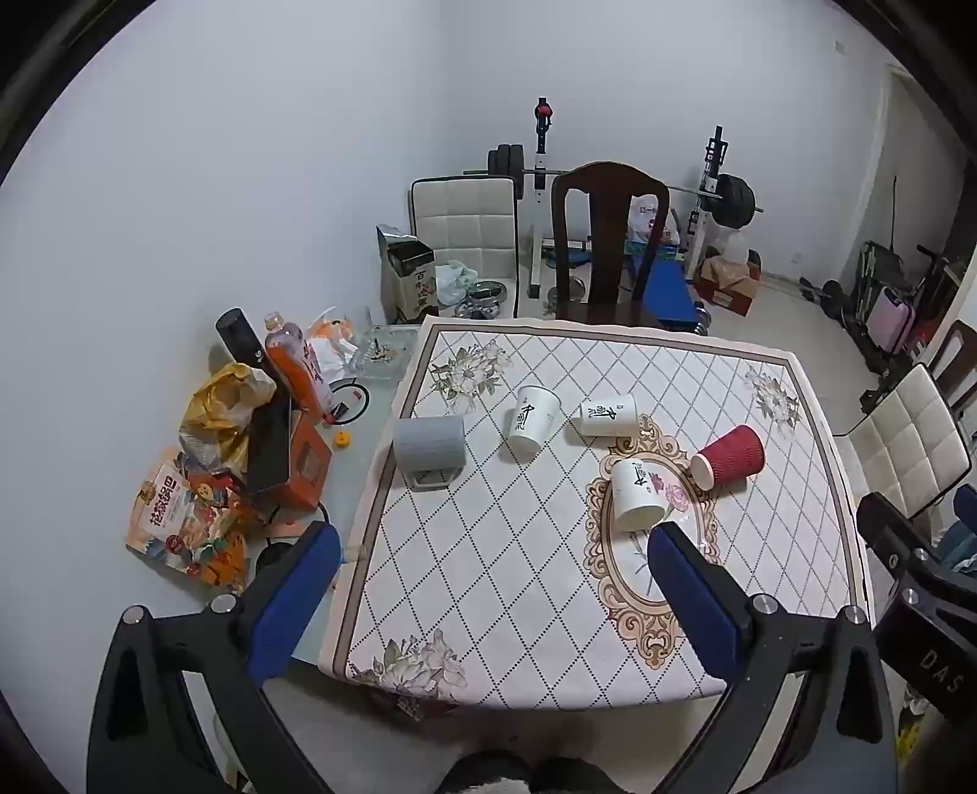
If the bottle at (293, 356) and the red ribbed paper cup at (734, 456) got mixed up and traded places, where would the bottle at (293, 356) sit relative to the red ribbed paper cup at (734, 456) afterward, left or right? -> right
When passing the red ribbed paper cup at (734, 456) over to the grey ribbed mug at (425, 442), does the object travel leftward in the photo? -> yes
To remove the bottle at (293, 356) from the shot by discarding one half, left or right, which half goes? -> left
